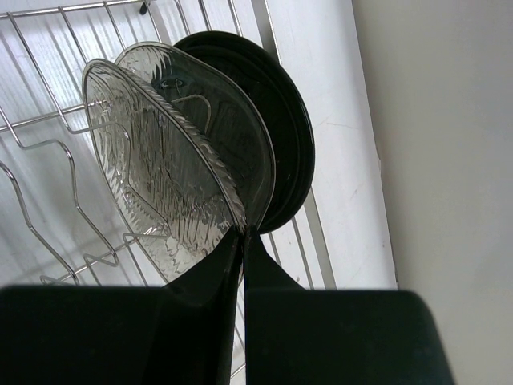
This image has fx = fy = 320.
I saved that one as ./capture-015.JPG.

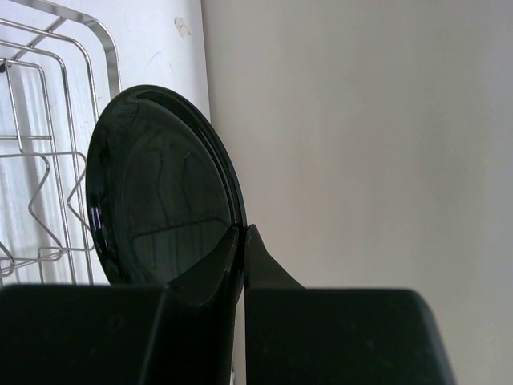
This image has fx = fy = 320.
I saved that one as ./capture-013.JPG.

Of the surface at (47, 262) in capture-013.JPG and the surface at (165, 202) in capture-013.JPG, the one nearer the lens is the surface at (165, 202) in capture-013.JPG.
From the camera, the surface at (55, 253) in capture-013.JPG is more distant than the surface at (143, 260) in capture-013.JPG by 12 cm.
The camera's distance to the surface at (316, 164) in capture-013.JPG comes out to 46 cm.
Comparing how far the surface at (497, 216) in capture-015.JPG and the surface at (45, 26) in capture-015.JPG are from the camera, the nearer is the surface at (45, 26) in capture-015.JPG.
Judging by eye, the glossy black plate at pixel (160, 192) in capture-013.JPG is 18 cm from the camera.
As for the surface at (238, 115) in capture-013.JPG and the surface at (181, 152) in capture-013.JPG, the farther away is the surface at (238, 115) in capture-013.JPG.
